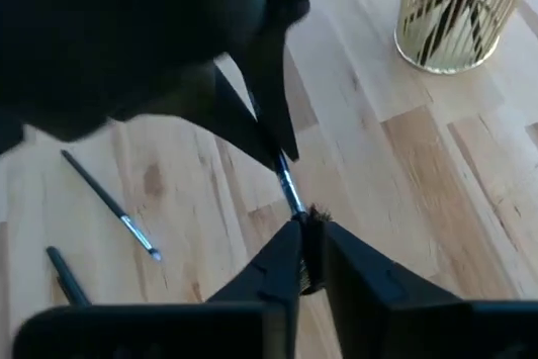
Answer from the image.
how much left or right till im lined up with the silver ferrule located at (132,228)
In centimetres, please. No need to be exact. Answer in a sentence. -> It's 14 cm left.
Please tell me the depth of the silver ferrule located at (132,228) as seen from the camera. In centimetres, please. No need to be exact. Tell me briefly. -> Depth: 28 cm.
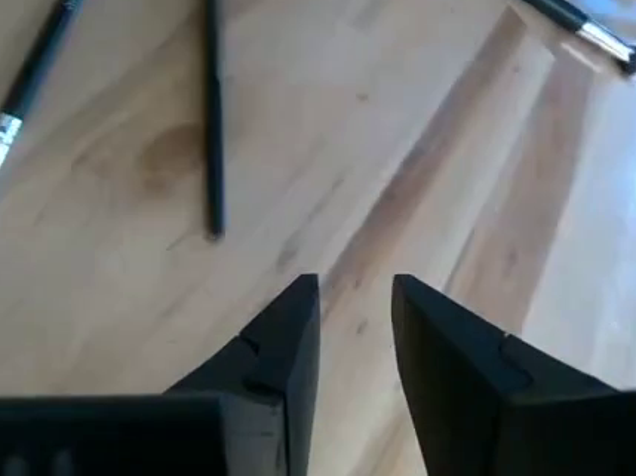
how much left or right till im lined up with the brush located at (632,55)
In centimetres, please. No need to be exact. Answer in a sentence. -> It's 21 cm right.
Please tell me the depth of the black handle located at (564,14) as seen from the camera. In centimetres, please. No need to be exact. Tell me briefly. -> Depth: 31 cm.
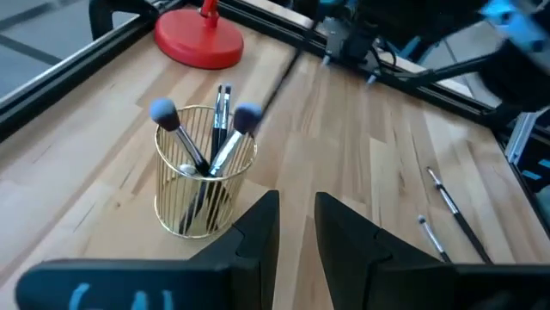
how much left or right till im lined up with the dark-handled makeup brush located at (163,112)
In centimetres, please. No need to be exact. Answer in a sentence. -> It's 9 cm left.
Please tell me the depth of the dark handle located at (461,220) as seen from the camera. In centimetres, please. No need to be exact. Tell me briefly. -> Depth: 40 cm.
